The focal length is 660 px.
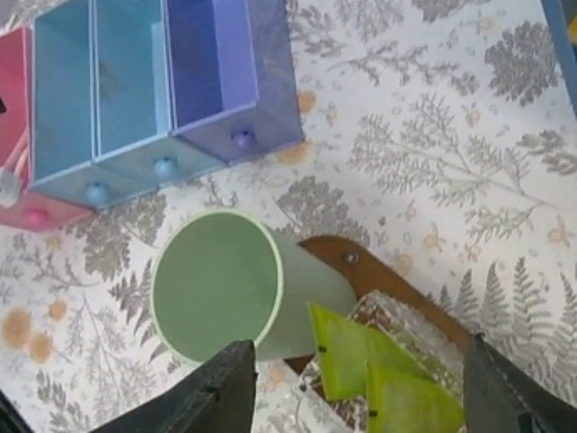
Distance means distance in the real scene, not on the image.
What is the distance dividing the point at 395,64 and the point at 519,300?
209mm

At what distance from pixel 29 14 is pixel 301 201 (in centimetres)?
42.4

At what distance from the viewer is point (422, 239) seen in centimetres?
47.1

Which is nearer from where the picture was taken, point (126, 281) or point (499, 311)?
point (499, 311)

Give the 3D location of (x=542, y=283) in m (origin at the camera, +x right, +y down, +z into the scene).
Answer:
(0.169, 0.044, 0.420)

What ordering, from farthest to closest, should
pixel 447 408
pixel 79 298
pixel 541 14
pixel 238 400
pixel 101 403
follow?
1. pixel 79 298
2. pixel 101 403
3. pixel 541 14
4. pixel 447 408
5. pixel 238 400

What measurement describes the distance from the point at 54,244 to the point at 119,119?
0.529 ft

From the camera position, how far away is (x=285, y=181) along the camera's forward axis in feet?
1.78

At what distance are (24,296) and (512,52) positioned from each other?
1.644 feet

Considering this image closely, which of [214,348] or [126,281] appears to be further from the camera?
[126,281]

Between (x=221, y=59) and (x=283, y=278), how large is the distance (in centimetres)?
31.2

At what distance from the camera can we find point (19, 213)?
2.007ft

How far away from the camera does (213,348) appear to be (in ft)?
1.27

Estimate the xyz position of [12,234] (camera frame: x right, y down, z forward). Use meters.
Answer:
(-0.275, 0.020, 0.694)

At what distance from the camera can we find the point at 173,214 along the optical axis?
1.950ft

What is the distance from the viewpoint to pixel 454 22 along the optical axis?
1.638 ft

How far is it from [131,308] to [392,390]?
35.4 cm

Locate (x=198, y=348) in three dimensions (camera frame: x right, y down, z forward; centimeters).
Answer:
(-5.1, 7.5, 37.7)

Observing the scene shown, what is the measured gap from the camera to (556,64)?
451 millimetres

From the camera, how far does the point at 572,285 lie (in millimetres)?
410

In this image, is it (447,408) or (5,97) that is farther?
(5,97)

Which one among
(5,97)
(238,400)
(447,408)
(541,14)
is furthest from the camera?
(5,97)

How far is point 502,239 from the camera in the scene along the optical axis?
0.44 m
